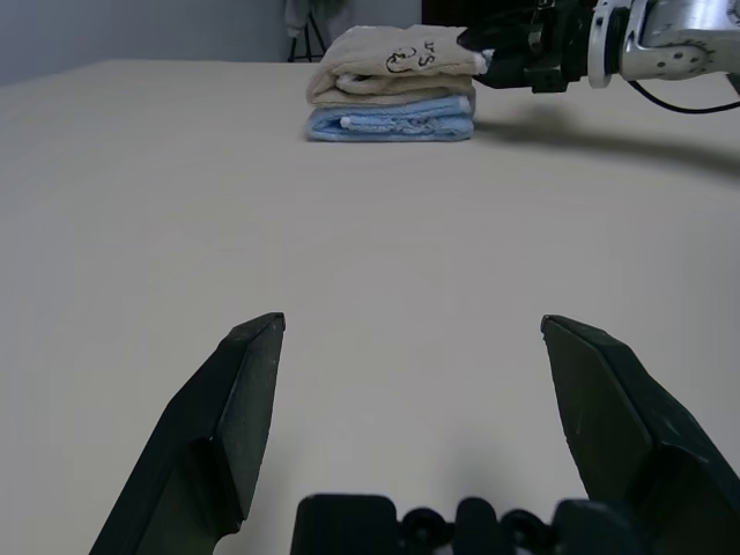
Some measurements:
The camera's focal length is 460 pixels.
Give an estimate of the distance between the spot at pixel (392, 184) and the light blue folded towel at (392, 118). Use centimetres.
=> That's roughly 9.8 centimetres.
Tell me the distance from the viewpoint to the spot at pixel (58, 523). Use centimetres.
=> Close to 17.9 centimetres.
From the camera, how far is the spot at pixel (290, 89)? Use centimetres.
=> 74.5 centimetres, roughly.
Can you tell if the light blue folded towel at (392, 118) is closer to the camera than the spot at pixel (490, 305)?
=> no
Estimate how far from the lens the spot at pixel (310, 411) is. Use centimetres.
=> Its depth is about 21.7 centimetres.
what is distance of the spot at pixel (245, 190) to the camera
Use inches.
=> It's roughly 16.8 inches from the lens.
